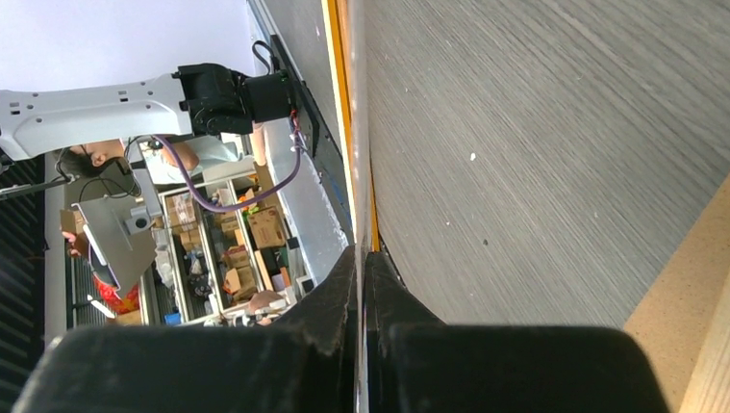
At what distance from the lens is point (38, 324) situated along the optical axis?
3.472 meters

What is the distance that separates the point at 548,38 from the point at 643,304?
0.107 m

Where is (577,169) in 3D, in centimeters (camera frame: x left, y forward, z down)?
(-8.6, 16.6, -1.5)

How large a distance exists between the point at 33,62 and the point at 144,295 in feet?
10.908

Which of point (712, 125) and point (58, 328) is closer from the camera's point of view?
point (712, 125)

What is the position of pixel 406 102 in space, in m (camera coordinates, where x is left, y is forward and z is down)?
(-0.029, 0.291, -0.073)

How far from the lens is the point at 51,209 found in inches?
153.47

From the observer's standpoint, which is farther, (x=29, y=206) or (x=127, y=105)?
(x=29, y=206)

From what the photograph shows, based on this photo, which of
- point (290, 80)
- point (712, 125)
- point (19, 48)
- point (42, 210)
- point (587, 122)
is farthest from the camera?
point (42, 210)

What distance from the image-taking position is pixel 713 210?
11.9 centimetres

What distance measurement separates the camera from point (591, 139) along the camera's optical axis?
15.5 centimetres

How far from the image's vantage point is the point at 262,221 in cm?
383.8

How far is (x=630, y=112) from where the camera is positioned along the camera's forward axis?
138mm

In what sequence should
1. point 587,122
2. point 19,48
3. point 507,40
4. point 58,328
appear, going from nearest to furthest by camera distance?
point 587,122
point 507,40
point 19,48
point 58,328

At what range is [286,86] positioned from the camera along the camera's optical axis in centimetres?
57.4

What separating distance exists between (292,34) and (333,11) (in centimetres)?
22.2

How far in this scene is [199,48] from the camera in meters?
0.825

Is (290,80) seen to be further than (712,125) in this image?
Yes

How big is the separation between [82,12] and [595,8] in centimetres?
81.9

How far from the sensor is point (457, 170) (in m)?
0.251

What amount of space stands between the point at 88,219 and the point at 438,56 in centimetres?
78.5

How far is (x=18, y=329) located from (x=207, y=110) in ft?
12.881

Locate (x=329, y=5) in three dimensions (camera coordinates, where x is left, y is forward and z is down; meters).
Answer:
(0.028, 0.329, -0.159)
